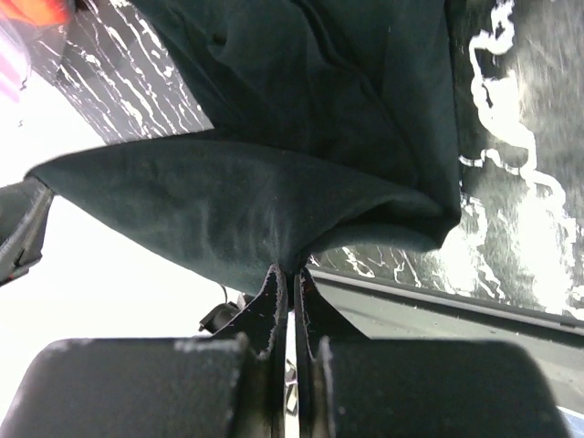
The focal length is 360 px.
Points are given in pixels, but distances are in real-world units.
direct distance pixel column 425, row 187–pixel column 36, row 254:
31.6 cm
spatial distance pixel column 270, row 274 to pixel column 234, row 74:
23.9 cm
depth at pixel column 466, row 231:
28.5 cm
